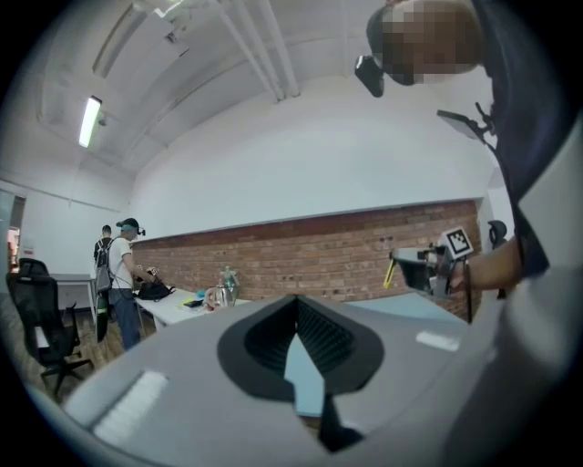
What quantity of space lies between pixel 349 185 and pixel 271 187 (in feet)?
1.854

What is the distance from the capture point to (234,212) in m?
1.086

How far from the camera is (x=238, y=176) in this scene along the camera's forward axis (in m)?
1.127

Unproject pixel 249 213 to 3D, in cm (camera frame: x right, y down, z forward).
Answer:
(-34.1, -11.7, 104.9)

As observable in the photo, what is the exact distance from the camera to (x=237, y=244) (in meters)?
1.194

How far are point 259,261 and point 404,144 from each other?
1523 millimetres

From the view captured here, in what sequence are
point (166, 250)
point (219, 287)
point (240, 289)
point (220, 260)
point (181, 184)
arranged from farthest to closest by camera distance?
point (166, 250) → point (181, 184) → point (220, 260) → point (240, 289) → point (219, 287)

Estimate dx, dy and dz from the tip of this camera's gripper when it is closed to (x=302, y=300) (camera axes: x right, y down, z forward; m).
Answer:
(-0.001, 0.000, -0.014)

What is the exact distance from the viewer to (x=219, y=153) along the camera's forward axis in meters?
1.244

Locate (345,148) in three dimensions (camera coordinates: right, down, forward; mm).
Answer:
(400, -610, 924)

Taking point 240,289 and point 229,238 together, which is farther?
point 229,238

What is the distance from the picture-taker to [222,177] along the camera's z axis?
1176 millimetres

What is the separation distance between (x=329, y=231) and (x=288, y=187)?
446mm

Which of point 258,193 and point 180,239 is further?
point 180,239

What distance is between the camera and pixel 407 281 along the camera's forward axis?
11.69 inches

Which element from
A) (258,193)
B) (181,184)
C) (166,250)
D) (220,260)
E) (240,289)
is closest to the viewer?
(258,193)

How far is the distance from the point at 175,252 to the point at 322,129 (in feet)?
6.895

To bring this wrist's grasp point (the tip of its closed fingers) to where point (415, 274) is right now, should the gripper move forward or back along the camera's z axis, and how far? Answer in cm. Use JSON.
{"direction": "forward", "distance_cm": 16.6}

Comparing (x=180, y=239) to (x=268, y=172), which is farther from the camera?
(x=180, y=239)

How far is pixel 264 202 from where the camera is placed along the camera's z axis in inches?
40.41

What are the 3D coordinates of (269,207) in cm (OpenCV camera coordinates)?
(-17.5, -15.9, 101.1)

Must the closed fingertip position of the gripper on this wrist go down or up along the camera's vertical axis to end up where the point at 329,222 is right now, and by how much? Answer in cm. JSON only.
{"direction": "up", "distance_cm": 10.5}

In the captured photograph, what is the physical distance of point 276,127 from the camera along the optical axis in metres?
1.108

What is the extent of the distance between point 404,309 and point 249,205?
1282mm

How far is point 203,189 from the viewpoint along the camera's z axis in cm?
122.8

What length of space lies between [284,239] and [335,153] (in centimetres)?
76.8

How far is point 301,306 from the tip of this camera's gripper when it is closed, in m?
0.016
